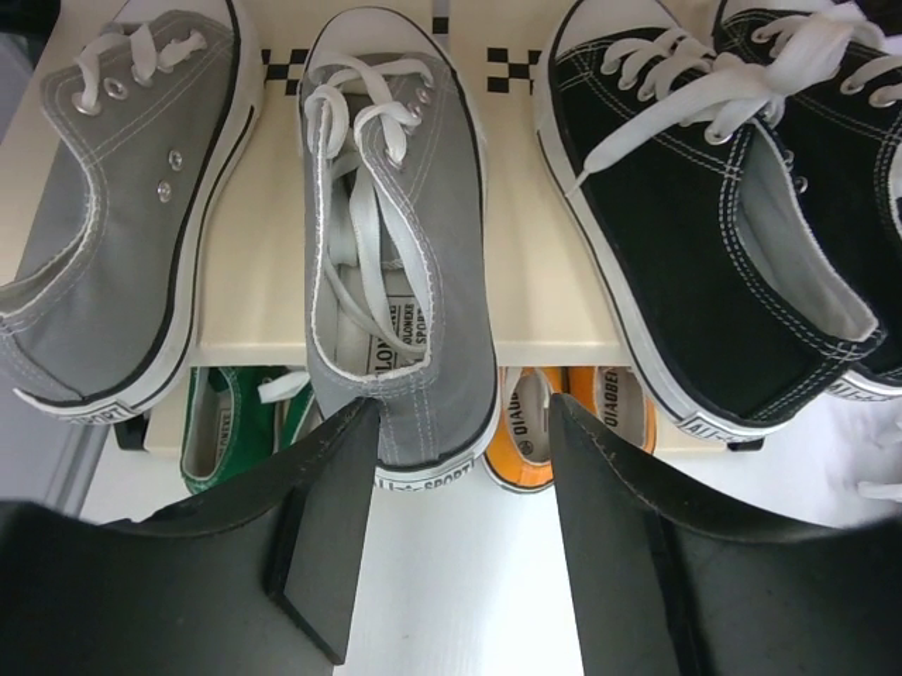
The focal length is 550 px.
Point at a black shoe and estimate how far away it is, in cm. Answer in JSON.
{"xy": [740, 323], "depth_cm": 18.6}
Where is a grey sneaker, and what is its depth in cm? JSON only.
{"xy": [155, 111], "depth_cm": 22.6}
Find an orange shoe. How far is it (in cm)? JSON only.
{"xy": [517, 457], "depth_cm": 36.1}
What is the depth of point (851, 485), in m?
0.446
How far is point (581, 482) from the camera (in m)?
0.107
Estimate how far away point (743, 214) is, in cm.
20.0
